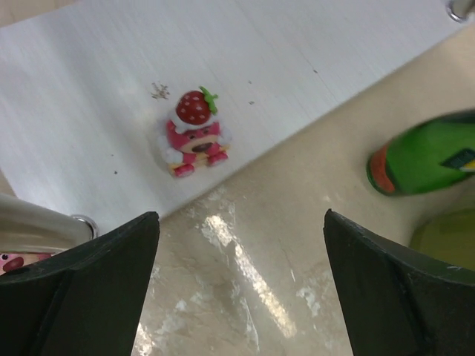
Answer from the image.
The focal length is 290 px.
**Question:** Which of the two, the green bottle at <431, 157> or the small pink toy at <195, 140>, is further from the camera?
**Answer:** the green bottle

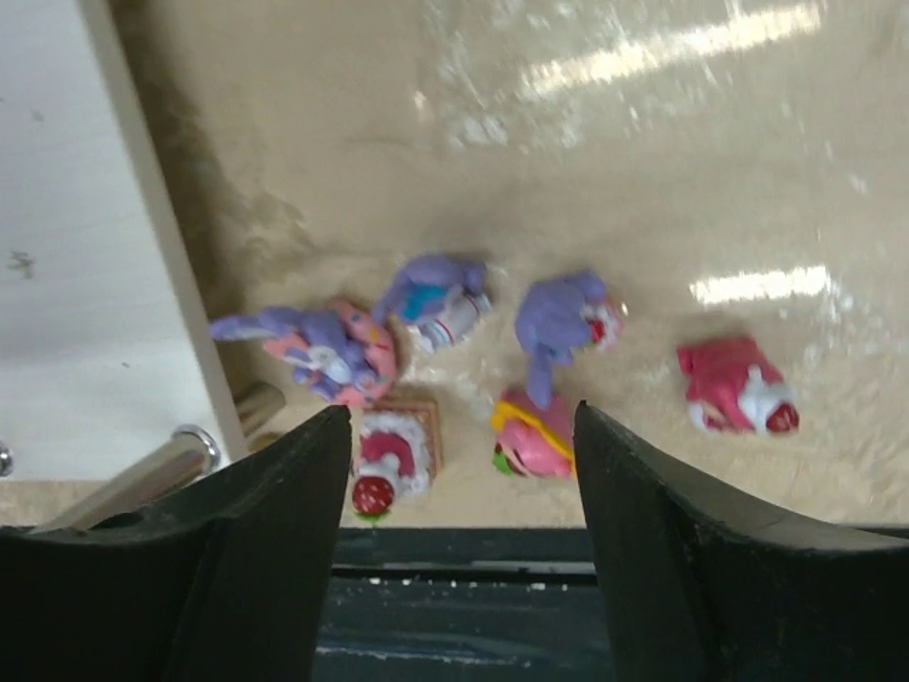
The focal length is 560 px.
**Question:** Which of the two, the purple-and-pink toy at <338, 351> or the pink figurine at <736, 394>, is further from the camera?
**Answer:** the purple-and-pink toy

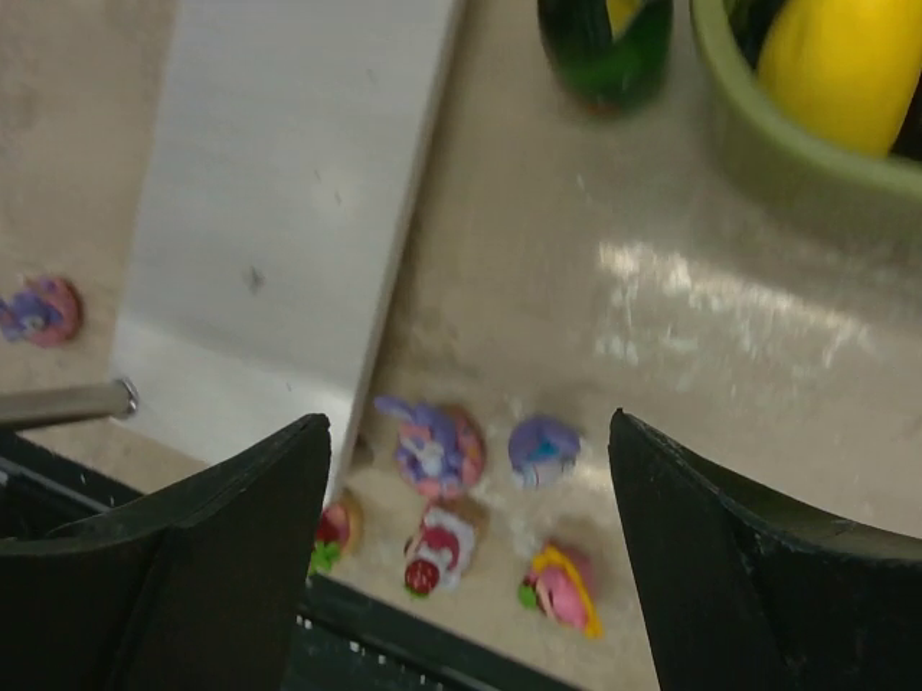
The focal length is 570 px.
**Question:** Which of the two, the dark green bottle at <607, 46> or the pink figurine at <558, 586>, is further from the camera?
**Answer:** the pink figurine

